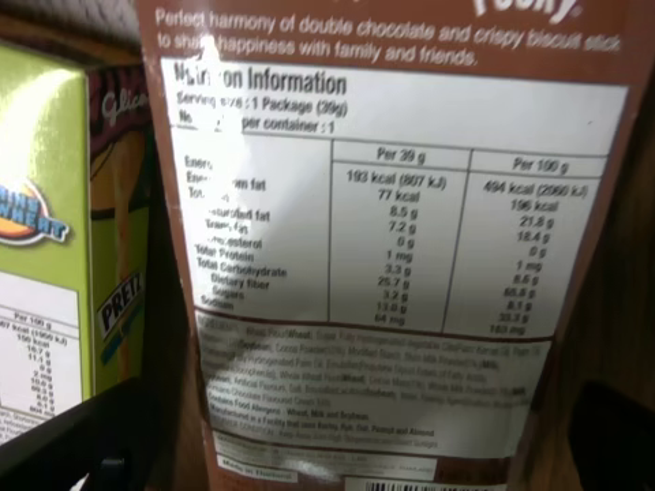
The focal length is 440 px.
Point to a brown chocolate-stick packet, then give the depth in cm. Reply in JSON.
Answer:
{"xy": [397, 233], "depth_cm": 7.4}

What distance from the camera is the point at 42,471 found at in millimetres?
66

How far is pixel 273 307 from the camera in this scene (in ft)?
0.28

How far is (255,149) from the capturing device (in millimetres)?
71

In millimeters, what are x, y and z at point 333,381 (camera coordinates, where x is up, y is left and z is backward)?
(-28, -1, -91)

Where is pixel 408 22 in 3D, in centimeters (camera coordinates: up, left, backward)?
(3.0, -1.1, -5.9)

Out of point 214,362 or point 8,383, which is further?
point 8,383

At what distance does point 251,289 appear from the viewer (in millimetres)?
83

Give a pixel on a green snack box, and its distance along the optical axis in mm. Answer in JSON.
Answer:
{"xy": [3, 246], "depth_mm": 93}

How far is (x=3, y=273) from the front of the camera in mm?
97

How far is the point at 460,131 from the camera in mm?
65

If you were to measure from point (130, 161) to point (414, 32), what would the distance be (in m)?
0.07

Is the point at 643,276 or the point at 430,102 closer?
the point at 430,102

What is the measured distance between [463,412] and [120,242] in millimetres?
84

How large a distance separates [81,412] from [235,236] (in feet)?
0.13

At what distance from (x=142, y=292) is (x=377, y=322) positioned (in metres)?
0.07

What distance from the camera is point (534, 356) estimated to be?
8.2cm

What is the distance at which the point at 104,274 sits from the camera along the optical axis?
0.10m

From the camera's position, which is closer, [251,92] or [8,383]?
[251,92]
